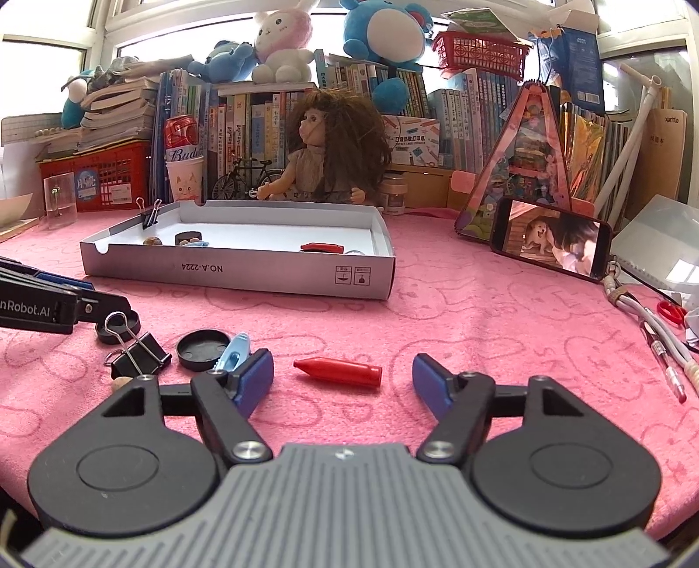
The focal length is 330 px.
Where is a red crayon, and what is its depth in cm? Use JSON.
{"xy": [338, 371], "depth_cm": 15.8}
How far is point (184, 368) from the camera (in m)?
0.160
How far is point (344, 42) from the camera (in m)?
0.561
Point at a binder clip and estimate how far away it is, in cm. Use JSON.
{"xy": [140, 356], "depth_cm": 14.7}
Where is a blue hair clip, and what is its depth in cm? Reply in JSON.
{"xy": [233, 351], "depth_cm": 15.8}
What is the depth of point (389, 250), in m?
0.277
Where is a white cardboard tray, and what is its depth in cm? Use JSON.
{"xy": [279, 273], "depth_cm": 24.4}
